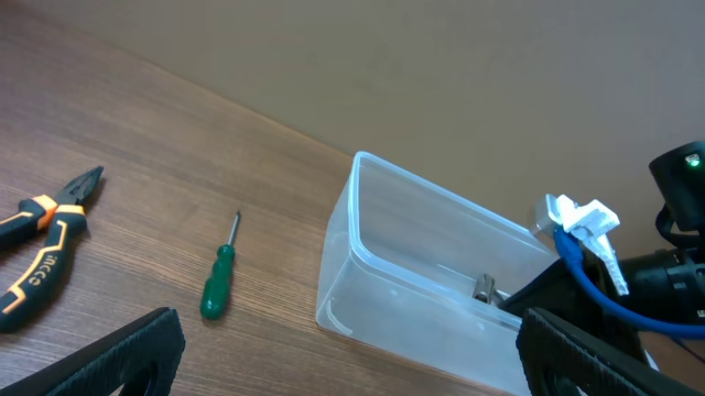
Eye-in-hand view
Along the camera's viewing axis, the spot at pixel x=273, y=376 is 25.2 cm out.
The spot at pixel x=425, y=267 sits 43.8 cm from the camera.
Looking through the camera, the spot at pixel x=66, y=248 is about 24.3 cm away.
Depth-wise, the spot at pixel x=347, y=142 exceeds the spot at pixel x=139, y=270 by 35.5 cm.
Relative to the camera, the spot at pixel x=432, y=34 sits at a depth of 52.9 cm.
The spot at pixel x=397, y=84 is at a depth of 56.8 cm.
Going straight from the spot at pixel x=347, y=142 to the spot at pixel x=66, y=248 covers 44.3 cm.
